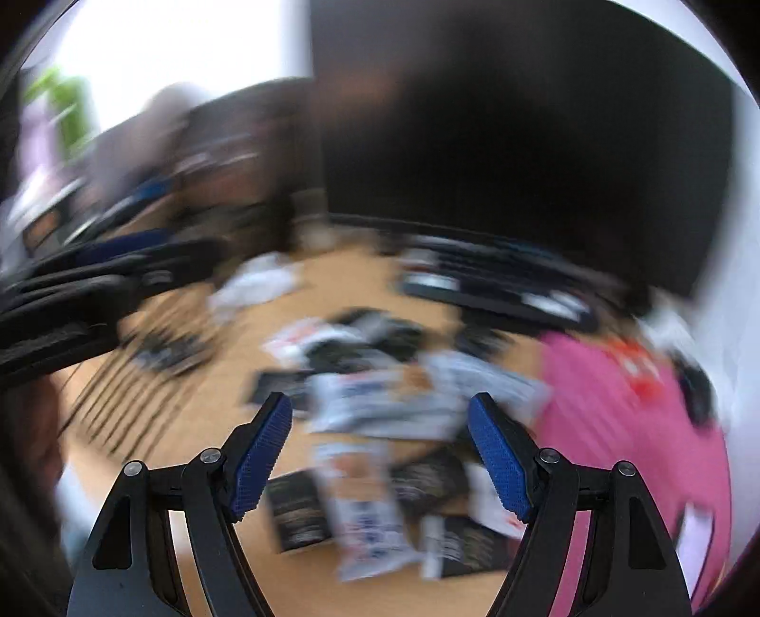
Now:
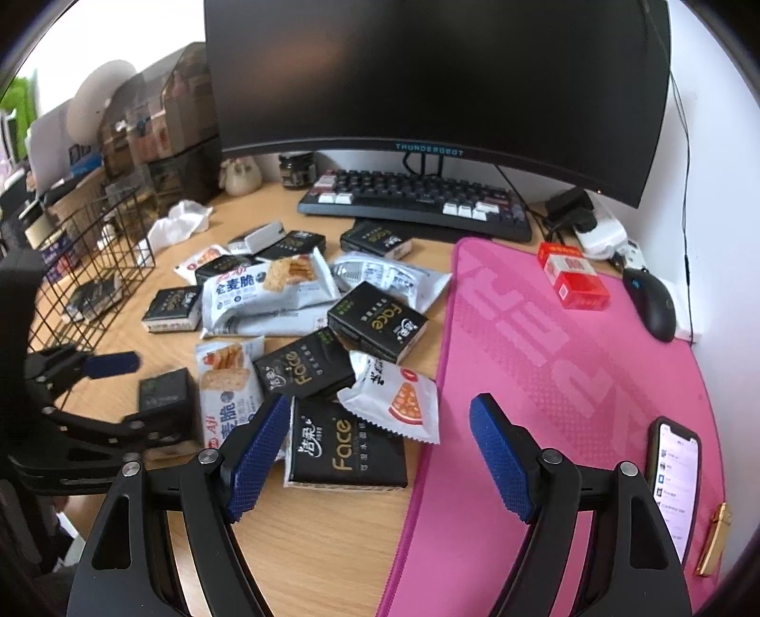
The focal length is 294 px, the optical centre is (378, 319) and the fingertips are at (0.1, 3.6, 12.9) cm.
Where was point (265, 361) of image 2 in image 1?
[401, 473]
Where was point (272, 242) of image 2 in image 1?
[385, 332]
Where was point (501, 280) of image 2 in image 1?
[584, 386]
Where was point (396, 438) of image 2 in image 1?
[511, 540]
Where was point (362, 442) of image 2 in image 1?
[490, 546]
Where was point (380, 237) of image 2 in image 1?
[486, 340]
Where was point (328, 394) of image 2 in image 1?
[457, 503]
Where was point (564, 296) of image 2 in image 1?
[631, 399]
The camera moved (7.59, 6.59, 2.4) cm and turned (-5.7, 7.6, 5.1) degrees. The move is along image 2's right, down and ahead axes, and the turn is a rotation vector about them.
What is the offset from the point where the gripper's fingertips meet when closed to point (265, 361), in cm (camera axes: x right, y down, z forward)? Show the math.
Same point in image 1: (401, 473)
Lens distortion: too large to triangulate
Estimated depth ~ 19.0 cm
Right of the camera ~ -7.8 cm
Down from the camera ~ 2.9 cm
Offset = (right, down, depth) - fingertips = (-7.8, 2.9, 19.0) - (0.1, 3.6, 12.9) = (-7.9, -0.7, 6.1) cm
Would the fingertips close on that exact spot? no
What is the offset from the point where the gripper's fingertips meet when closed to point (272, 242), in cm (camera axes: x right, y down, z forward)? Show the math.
Same point in image 1: (385, 332)
Lens distortion: too large to triangulate
Estimated depth ~ 29.1 cm
Right of the camera ~ -11.3 cm
Down from the camera ~ -8.2 cm
Offset = (right, down, depth) - fingertips = (-11.3, -8.2, 29.1) - (0.1, 3.6, 12.9) = (-11.4, -11.8, 16.2) cm
Would the fingertips close on that exact spot? no
